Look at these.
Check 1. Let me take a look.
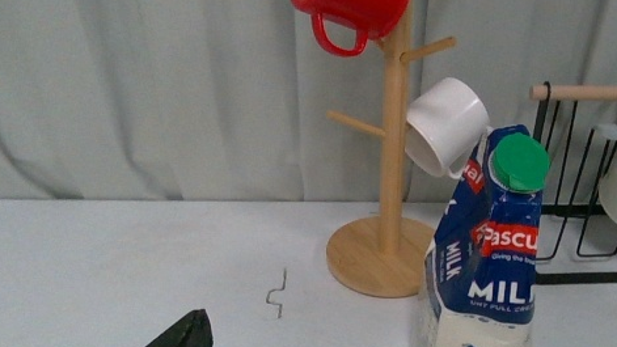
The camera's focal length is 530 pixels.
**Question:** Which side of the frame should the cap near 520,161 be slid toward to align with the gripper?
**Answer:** Left

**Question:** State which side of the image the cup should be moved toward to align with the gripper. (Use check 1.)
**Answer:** Left

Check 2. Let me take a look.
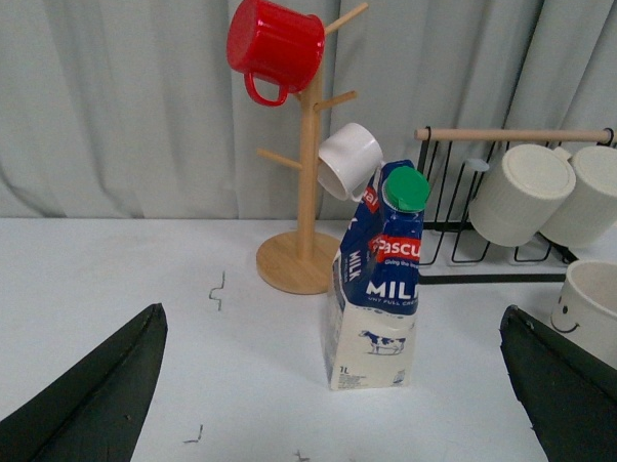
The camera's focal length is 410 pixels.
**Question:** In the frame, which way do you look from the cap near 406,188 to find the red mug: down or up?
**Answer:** Up

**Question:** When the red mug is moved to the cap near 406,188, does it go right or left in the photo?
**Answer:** Right

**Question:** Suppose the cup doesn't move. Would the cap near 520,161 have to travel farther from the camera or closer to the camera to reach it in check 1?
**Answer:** Farther

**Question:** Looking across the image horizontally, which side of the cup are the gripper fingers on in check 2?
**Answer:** Left

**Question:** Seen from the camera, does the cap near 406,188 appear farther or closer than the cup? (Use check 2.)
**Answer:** Closer

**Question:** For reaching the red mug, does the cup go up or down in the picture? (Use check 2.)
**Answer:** Up

